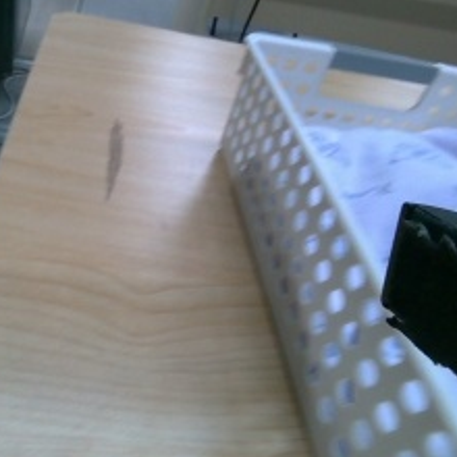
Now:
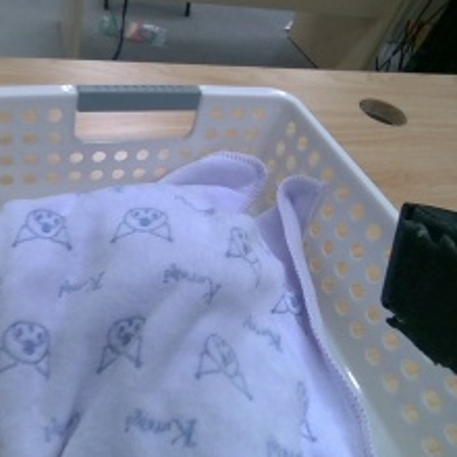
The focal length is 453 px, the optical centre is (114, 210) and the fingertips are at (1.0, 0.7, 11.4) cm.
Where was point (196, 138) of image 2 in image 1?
[419, 112]
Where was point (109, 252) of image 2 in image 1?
[390, 170]
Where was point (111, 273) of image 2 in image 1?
[398, 182]
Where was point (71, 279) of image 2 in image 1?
[349, 190]
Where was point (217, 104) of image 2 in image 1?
[449, 83]
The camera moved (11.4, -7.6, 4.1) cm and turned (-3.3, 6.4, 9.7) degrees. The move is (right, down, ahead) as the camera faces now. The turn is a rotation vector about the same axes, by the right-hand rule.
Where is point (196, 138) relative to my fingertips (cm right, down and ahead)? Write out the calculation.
Same point in image 1: (419, 112)
Lens distortion: small
Without the rotation = (419, 112) rotated by (3.3, -6.4, -9.7) degrees = (333, 48)
Disparity in x = 333 - 196 = 137 px
Pixels from centre = 333 - 114 = 219 px
Depth = (focal length * move right - pixels from centre * move ahead) / disparity = (453 * 11.4 - 219 * 4.1) / 137 = (5164.2 - 897.9) / 137 = 4266.3 / 137 = 31.1 cm
Right of the camera = (x - centre x) * depth / focal length = (196 - 114) * 31.1 / 453 = 5.6 cm
Down from the camera = (y - centre y) * depth / focal length = (138 - 210) * 31.1 / 453 = -4.9 cm
Offset = (right, down, depth) - fingertips = (5.6, -4.9, 31.1) - (1.0, 0.7, 11.4) = (4.6, -5.6, 19.7) cm
Between the fingers? no
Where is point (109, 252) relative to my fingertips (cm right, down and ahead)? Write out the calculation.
Same point in image 1: (390, 170)
Lens distortion: small
Without the rotation = (390, 170) rotated by (3.3, -6.4, -9.7) degrees = (315, 107)
Disparity in x = 315 - 109 = 206 px
Pixels from centre = 315 - 114 = 201 px
Depth = (focal length * move right - pixels from centre * move ahead) / disparity = (453 * 11.4 - 201 * 4.1) / 206 = (5164.2 - 824.1) / 206 = 4340.1 / 206 = 21.1 cm
Right of the camera = (x - centre x) * depth / focal length = (109 - 114) * 21.1 / 453 = -0.2 cm
Down from the camera = (y - centre y) * depth / focal length = (252 - 210) * 21.1 / 453 = 2.0 cm
Offset = (right, down, depth) - fingertips = (-0.2, 2.0, 21.1) - (1.0, 0.7, 11.4) = (-1.2, 1.3, 9.7) cm
Between the fingers? no
